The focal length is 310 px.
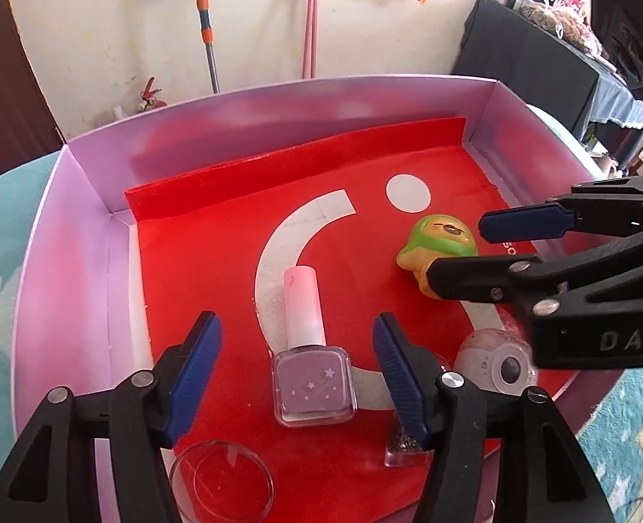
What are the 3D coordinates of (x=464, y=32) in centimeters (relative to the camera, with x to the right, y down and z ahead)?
(67.9, -100.5, 99.2)

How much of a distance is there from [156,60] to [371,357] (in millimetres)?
1147

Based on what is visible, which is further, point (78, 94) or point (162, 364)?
point (78, 94)

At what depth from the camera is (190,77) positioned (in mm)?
902

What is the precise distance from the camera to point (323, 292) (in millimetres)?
162

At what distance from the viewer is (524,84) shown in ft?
2.76

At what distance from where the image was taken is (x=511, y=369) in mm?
122

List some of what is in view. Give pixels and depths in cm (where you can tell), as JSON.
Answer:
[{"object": "red sheet", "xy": [208, 270], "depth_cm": 16.1}, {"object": "clear round dish", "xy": [221, 488]}, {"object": "nail polish bottle", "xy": [313, 380], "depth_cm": 12.0}, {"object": "purple box", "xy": [64, 241], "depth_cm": 11.1}]

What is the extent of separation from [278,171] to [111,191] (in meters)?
0.11

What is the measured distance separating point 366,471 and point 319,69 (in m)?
1.26

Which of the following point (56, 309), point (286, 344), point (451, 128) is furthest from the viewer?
point (451, 128)

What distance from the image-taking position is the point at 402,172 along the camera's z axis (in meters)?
0.21

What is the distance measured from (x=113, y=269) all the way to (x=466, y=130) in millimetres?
281

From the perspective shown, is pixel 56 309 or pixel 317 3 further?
pixel 317 3

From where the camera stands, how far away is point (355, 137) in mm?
187

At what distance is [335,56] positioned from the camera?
1009 millimetres

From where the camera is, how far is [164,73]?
84.6cm

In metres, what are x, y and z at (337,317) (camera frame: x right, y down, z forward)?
(0.008, 0.029, 0.156)
